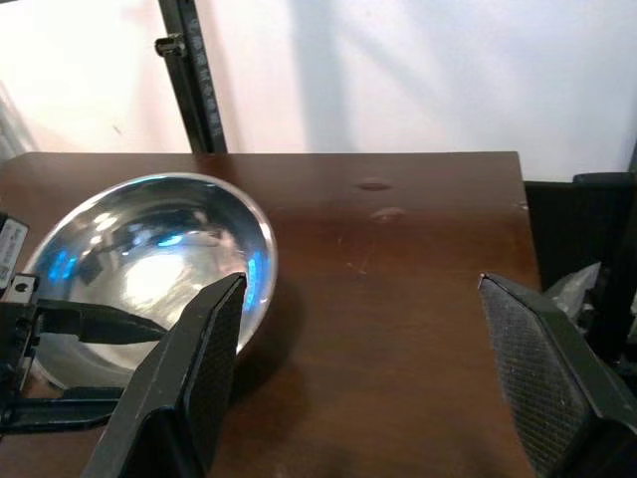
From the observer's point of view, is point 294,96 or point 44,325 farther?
point 294,96

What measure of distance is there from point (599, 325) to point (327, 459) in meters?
0.781

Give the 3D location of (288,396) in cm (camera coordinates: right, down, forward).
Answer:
(-1.9, 10.3, 25.5)

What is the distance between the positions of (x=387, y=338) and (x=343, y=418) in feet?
0.215

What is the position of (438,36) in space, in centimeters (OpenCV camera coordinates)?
(20.8, -34.0, 69.5)

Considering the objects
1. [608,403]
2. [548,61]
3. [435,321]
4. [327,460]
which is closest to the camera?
[608,403]

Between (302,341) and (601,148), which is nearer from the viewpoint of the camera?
(302,341)

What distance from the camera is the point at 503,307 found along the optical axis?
0.313 ft

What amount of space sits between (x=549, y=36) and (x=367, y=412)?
68.0cm

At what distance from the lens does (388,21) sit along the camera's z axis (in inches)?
27.82

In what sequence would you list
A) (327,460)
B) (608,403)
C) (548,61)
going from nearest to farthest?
(608,403) < (327,460) < (548,61)

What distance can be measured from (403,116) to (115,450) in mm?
788

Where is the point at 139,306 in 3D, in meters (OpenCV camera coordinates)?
(-0.135, 0.055, 0.305)

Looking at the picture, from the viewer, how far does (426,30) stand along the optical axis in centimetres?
69.6

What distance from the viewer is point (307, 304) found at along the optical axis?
0.317 m

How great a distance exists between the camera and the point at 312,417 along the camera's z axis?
242 mm

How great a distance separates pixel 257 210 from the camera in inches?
11.87

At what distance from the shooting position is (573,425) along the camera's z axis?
0.224 feet

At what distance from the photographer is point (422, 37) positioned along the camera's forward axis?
0.703m

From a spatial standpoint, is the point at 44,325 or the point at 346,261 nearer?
the point at 44,325

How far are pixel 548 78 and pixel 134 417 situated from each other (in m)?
0.795

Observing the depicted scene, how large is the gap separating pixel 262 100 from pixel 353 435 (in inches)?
29.29

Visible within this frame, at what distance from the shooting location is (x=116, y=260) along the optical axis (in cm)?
32.0
